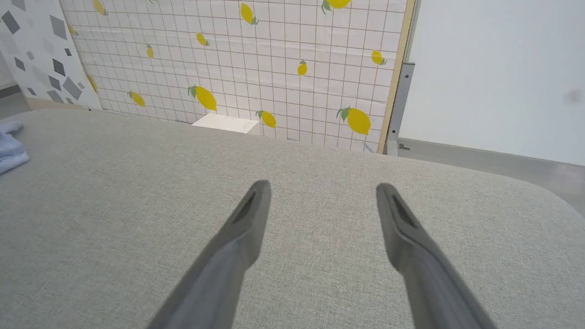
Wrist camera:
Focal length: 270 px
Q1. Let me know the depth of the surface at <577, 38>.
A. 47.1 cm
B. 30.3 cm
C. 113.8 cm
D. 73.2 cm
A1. D. 73.2 cm

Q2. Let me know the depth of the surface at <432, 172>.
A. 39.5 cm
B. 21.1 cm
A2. A. 39.5 cm

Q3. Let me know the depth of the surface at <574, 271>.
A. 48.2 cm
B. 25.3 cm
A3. B. 25.3 cm

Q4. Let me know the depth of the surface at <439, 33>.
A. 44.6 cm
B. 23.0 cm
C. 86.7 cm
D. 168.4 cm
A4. C. 86.7 cm

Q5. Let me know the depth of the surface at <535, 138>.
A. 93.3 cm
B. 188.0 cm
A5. A. 93.3 cm

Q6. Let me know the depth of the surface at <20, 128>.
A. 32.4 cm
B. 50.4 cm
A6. B. 50.4 cm

